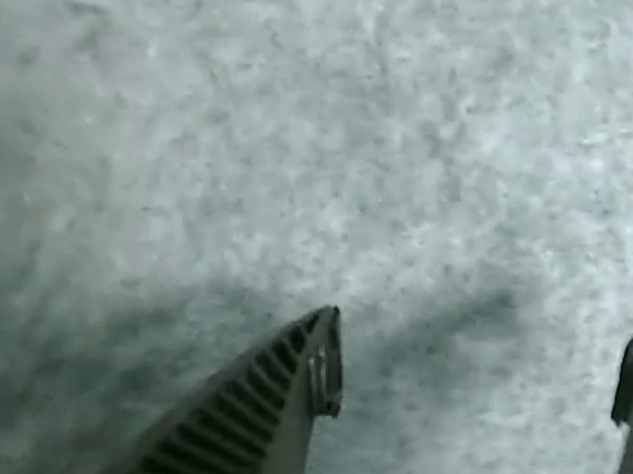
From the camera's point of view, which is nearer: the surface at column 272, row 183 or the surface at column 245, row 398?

Should be the surface at column 245, row 398.

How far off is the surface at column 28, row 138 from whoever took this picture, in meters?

I'd say 0.159 metres.

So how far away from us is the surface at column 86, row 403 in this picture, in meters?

0.146 metres from the camera.

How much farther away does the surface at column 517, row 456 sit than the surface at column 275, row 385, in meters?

My estimate is 0.031 metres.

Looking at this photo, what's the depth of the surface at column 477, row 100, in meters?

0.153 metres or so.

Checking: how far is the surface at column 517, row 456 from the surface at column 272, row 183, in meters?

Around 0.079 metres, point to point.

